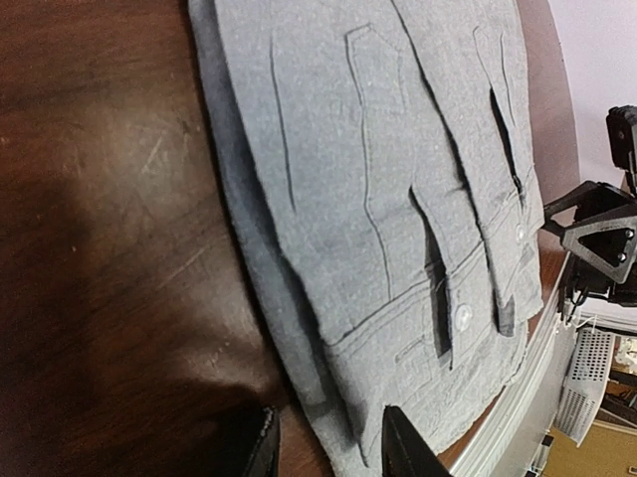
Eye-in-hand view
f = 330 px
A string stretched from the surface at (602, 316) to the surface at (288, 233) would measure 85 cm.
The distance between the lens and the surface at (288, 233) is 8 cm.
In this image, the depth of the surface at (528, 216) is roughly 20 cm.
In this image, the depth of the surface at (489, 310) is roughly 16 cm.
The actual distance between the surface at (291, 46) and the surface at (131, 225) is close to 6 cm.
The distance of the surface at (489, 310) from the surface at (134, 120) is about 18 cm.
